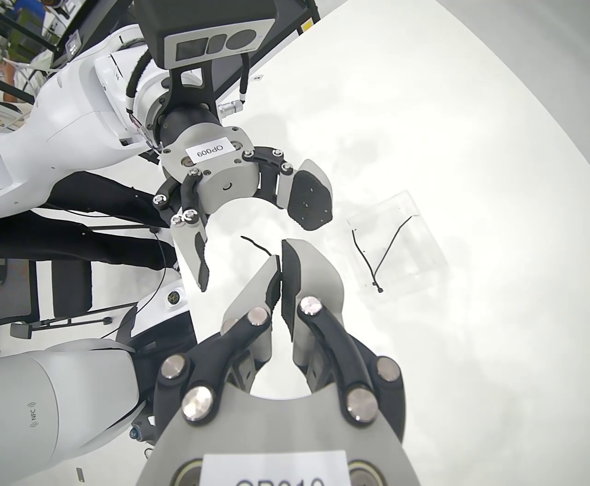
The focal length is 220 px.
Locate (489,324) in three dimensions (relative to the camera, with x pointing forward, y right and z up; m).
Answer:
(0.230, 0.218, -0.092)

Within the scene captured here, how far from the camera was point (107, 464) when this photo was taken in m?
1.271

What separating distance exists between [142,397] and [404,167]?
72.3 cm

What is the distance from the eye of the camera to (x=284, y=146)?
0.368m

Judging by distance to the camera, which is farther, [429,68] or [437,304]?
[429,68]

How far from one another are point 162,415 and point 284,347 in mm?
288

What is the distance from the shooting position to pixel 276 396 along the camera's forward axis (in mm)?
316

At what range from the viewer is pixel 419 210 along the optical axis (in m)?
0.273

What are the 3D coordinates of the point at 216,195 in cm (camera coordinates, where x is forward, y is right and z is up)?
(18.0, -5.9, 3.5)

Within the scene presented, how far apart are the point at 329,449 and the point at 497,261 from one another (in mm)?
288

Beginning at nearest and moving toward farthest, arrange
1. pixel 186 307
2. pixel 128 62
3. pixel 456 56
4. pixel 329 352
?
pixel 329 352 → pixel 128 62 → pixel 456 56 → pixel 186 307

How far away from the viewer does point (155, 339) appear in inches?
29.27

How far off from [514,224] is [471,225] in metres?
0.043

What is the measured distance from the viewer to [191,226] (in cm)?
15.1

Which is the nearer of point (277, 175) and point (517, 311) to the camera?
point (277, 175)

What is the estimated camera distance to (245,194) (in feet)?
0.655

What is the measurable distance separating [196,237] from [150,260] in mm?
1004

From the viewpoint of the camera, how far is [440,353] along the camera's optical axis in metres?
0.246

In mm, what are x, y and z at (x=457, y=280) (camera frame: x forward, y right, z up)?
(249, 193, -47)

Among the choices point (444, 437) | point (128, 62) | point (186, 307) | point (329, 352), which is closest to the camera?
point (329, 352)

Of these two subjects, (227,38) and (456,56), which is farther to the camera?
(456,56)

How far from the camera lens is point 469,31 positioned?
264mm

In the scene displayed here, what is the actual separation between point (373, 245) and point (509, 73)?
0.276m
